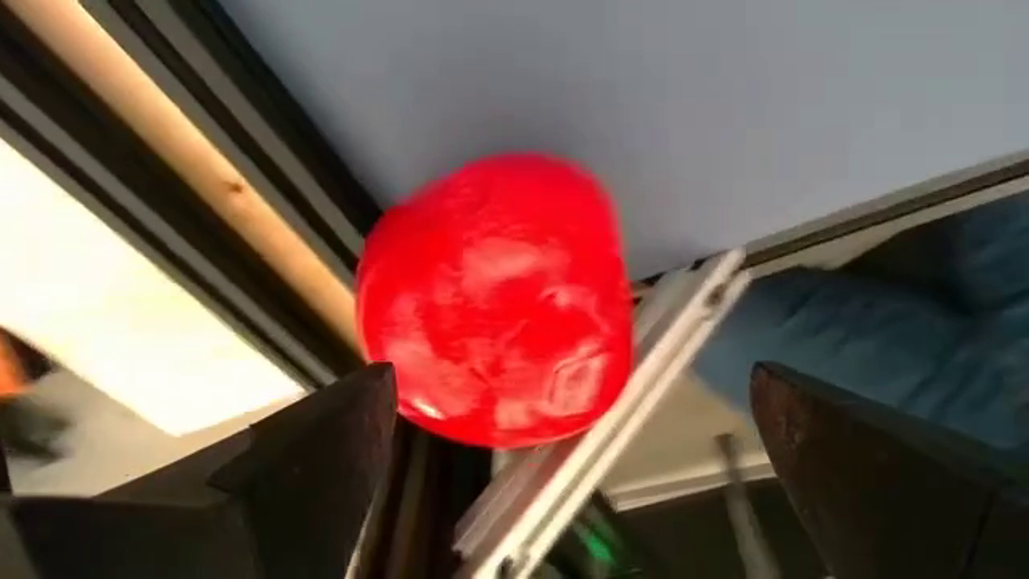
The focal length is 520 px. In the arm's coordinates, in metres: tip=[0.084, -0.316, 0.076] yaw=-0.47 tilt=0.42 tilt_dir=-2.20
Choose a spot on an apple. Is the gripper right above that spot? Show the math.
Apple: pixel (494, 298)
Where the gripper would land: (567, 323)
Gap right in the picture ≈ -0.017 m
Gap up in the picture ≈ 0.005 m
Picture right, in the arm's axes = (cos(yaw), sin(yaw)) = (cos(-0.47), sin(-0.47)) = (0.892, -0.453)
Picture up, in the arm's axes = (-sin(yaw), cos(yaw)) = (0.453, 0.892)
Move = gap right * picture right + gap up * picture up = -0.017 * (0.892, -0.453) + 0.005 * (0.453, 0.892) = (-0.013, 0.012) m
New position = tip + move = (0.084, -0.316) + (-0.013, 0.012) = (0.071, -0.304) m
Distance to move = sqrt((-0.013)^2 + 0.012^2) = 0.018 m
Lined up (within 0.02 m)? 0.018 < 0.02, so yes
